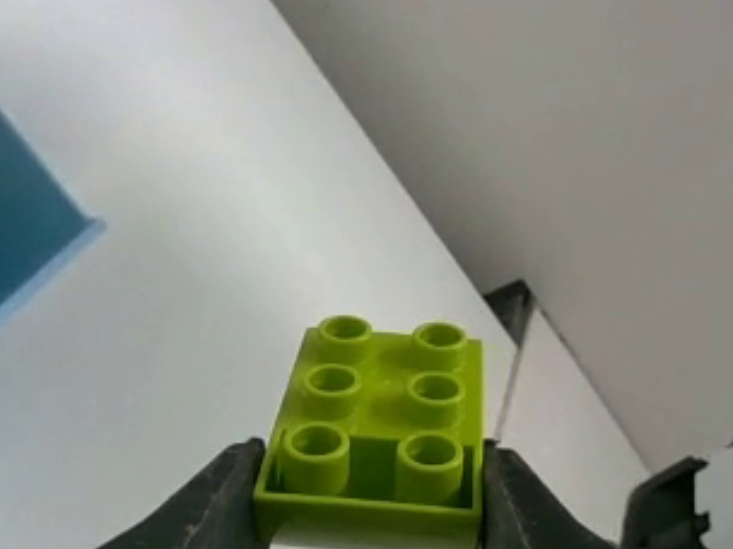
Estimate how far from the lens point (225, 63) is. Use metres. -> 0.600
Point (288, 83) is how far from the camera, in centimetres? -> 65.4
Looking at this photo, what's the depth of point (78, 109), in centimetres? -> 47.9
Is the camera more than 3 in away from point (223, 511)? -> yes
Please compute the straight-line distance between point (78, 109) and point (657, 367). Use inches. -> 21.4
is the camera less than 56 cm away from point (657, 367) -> no
